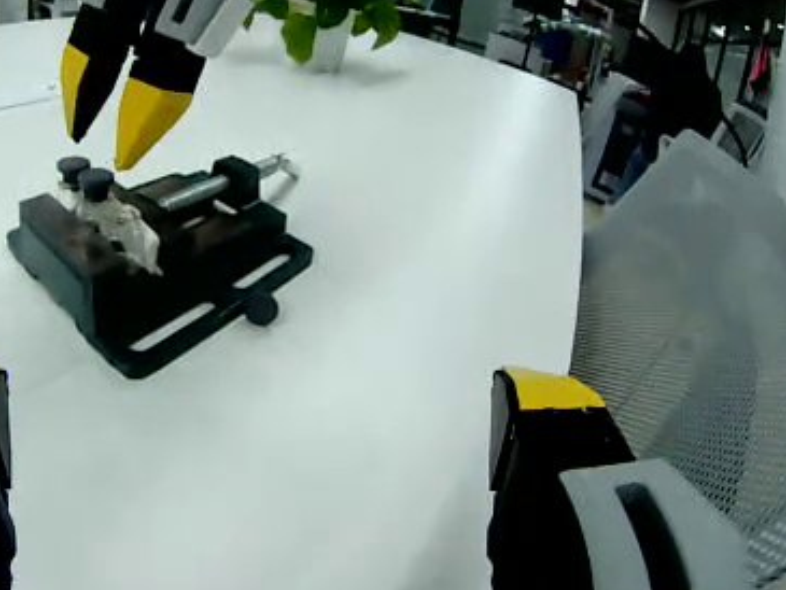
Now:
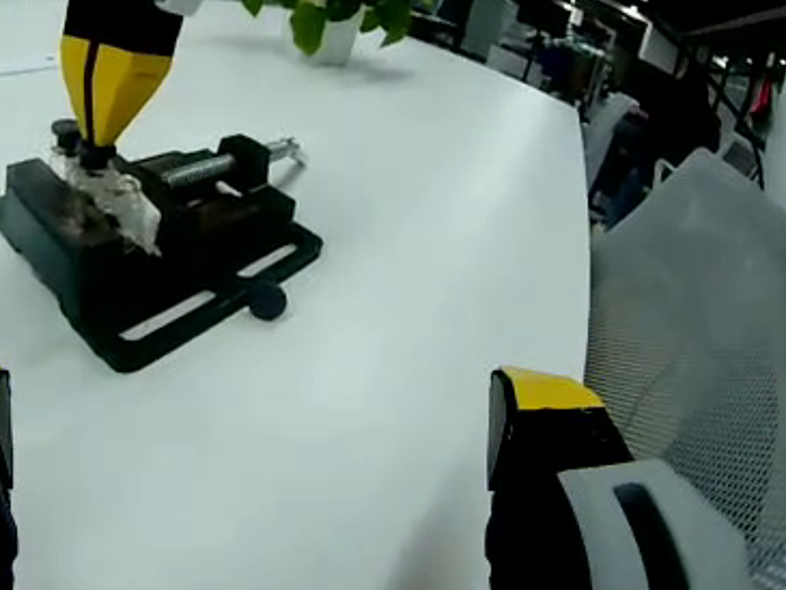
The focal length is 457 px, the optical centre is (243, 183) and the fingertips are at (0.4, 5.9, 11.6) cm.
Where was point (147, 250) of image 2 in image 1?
[150, 271]
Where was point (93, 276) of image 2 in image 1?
[103, 296]
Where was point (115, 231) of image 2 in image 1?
[120, 255]
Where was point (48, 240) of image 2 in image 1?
[61, 266]
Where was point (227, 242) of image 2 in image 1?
[223, 257]
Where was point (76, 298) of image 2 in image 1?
[90, 316]
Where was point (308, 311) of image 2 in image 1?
[303, 317]
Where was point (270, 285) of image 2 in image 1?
[263, 294]
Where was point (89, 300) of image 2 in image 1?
[101, 317]
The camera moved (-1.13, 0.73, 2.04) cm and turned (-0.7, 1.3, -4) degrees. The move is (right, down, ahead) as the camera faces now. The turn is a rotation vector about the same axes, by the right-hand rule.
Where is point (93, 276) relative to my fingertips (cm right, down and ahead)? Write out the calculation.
Same point in image 1: (103, 296)
Lens distortion: too large to triangulate
Depth by eye ≈ 17.0 cm
Right of the camera ≈ -5.9 cm
Down from the camera ≈ 3.7 cm
Offset = (right, down, depth) - fingertips = (-5.9, 3.7, 17.0) - (0.4, 5.9, 11.6) = (-6.3, -2.2, 5.4) cm
Between the fingers? no
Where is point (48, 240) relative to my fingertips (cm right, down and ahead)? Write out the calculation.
Same point in image 1: (61, 266)
Lens distortion: too large to triangulate
Depth by eye ≈ 17.8 cm
Right of the camera ≈ -8.2 cm
Down from the camera ≈ 2.4 cm
Offset = (right, down, depth) - fingertips = (-8.2, 2.4, 17.8) - (0.4, 5.9, 11.6) = (-8.6, -3.5, 6.2) cm
Between the fingers? no
